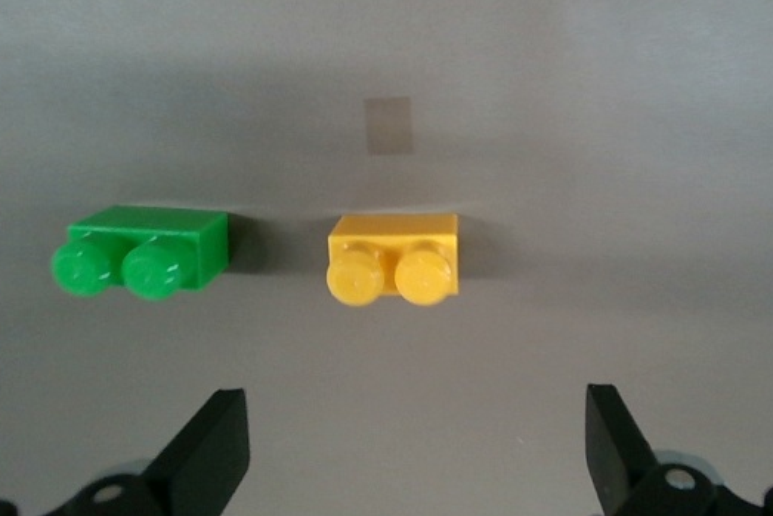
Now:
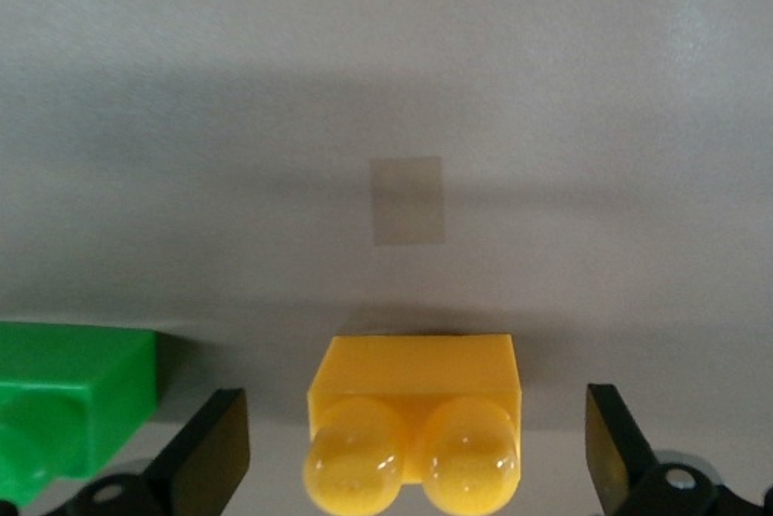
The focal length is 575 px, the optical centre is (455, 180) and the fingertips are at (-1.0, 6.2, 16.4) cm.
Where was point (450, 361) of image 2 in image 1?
[416, 225]
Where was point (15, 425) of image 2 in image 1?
[161, 246]
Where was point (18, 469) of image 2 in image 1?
[163, 268]
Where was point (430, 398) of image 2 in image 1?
[402, 242]
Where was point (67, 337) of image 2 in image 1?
[174, 214]
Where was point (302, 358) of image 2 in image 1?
[323, 228]
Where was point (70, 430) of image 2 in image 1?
[188, 257]
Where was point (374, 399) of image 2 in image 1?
[368, 243]
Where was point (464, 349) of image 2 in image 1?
[426, 220]
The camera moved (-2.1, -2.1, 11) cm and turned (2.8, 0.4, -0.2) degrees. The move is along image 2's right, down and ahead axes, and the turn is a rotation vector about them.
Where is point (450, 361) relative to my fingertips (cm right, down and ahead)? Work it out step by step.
Match in image 1: (416, 225)
Lens distortion: small
With the camera's turn undone = (416, 225) rotated by (-2.8, -0.4, 0.2) degrees = (412, 253)
Shift in y = 253 − 361 = -108 px
Pixels from centre = 253 − 180 = 73 px
Depth = (focal length × move down − pixels from centre × move ahead) ÷ shift = (575 × (-2.1) − 73 × 11) ÷ (-108) = (-1207.5 − 803) ÷ (-108) = -2010.5 ÷ (-108) = 18.6 cm
Right of the camera = (x − centre x) × depth ÷ focal length = (450 − 455) × 18.6 ÷ 575 = -0.2 cm
Down from the camera = (y − centre y) × depth ÷ focal length = (361 − 180) × 18.6 ÷ 575 = 5.9 cm
From the fingertips = (right, down, depth) − fingertips = (-0.2, 5.9, 18.6) − (-1.0, 6.2, 16.4) = (0.8, -0.3, 2.2) cm
Would the fingertips close on that exact spot? no
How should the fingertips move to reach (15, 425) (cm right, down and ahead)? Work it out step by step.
Match in image 1: (161, 246)
Lens distortion: small
With the camera's turn undone = (161, 246) rotated by (-2.8, -0.4, 0.2) degrees = (154, 274)
Shift in y = 274 − 425 = -151 px
Pixels from centre = 274 − 180 = 94 px
Depth = (focal length × move down − pixels from centre × move ahead) ÷ shift = (575 × (-2.1) − 94 × 11) ÷ (-151) = (-1207.5 − 1034) ÷ (-151) = -2241.5 ÷ (-151) = 14.8 cm
Right of the camera = (x − centre x) × depth ÷ focal length = (15 − 455) × 14.8 ÷ 575 = -11.3 cm
Down from the camera = (y − centre y) × depth ÷ focal length = (425 − 180) × 14.8 ÷ 575 = 6.3 cm
From the fingertips = (right, down, depth) − fingertips = (-11.3, 6.3, 14.8) − (-1.0, 6.2, 16.4) = (-10.3, 0.1, -1.6) cm
Would the fingertips close on that exact spot? no
